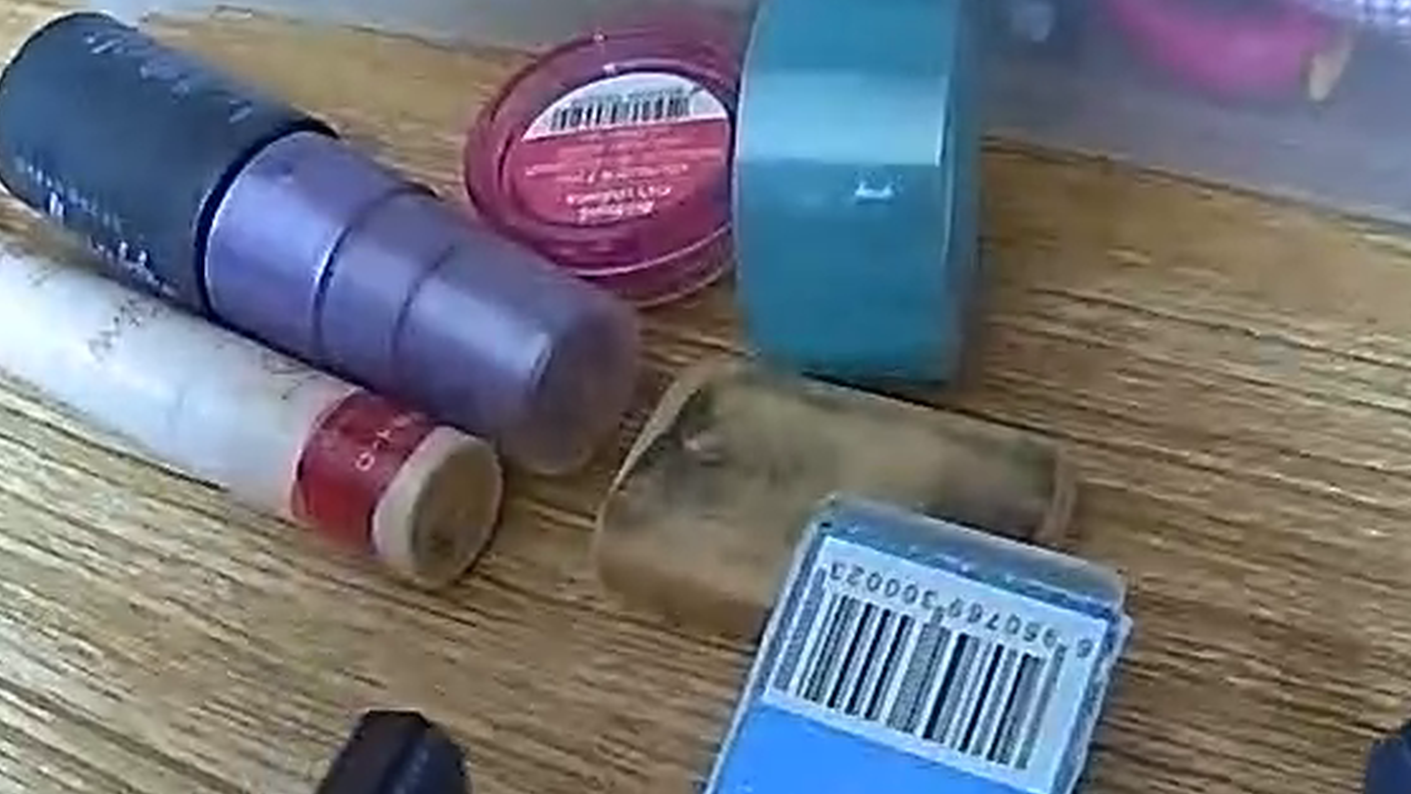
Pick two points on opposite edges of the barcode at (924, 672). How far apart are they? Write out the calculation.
Physical span ≈ 2.1 cm
Opposite edges: (802, 629), (1056, 720)
Span in pixels = sqrt((1056 - 802)^2 + (720 - 629)^2) = 270 px
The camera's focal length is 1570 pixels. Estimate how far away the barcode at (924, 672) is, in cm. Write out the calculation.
Depth = focal length * physical span / span in pixels = 1570 * 2.1 / 270 = 12.2 cm
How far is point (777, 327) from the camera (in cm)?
14.3
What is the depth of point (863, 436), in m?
0.14
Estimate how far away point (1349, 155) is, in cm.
16.2
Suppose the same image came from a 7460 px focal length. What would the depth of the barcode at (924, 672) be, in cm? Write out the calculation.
Depth = focal length * physical span / span in pixels = 7460 * 2.1 / 270 = 58.0 cm
